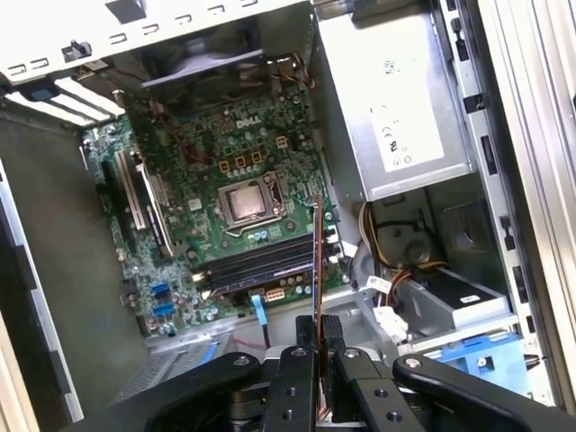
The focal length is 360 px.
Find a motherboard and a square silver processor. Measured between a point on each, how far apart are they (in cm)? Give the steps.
Motherboard: pixel (207, 191), depth ≈ 39.3 cm
Square silver processor: pixel (253, 202), depth ≈ 38.8 cm
Difference across the image ≈ 5.3 cm
Depth difference = 39.3 - 38.8 = 0.5 cm
Distance = sqrt(difference across the image^2 + depth difference^2) = sqrt(5.3^2 + 0.5^2) = 5.3 cm
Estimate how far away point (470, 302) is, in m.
0.259
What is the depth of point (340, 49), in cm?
24.4
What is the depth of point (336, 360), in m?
0.118
